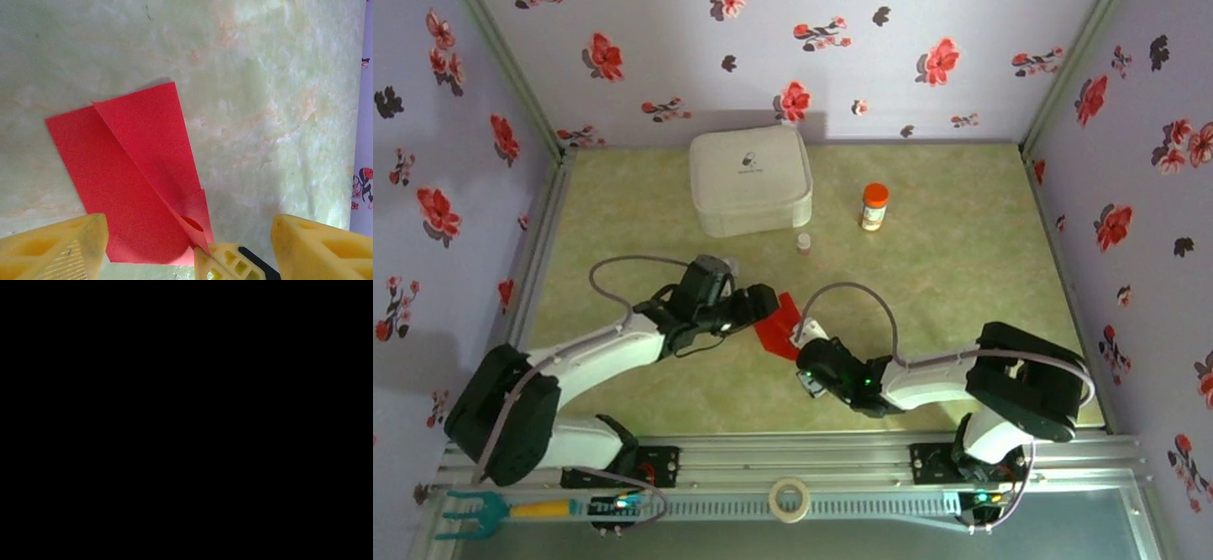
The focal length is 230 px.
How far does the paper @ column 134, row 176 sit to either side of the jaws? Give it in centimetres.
Left: 4.1 cm

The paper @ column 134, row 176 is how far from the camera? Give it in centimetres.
16.9 cm

